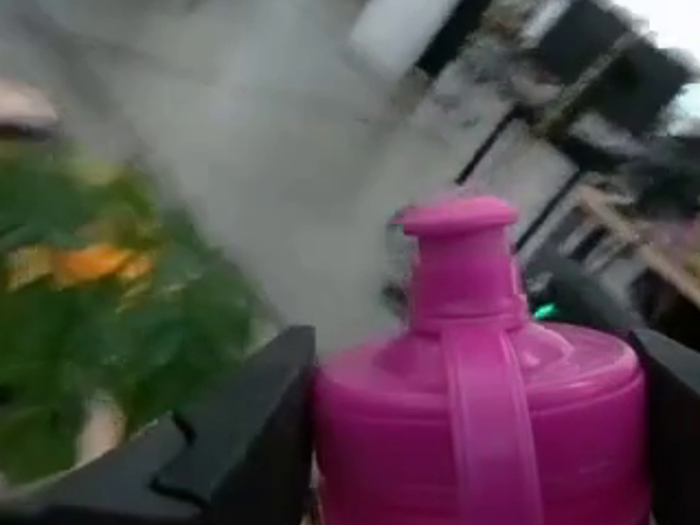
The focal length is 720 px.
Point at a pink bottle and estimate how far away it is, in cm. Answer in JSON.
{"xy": [483, 409], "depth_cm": 8.1}
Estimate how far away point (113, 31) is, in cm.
372.8
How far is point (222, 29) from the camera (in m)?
4.86
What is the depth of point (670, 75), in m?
3.26
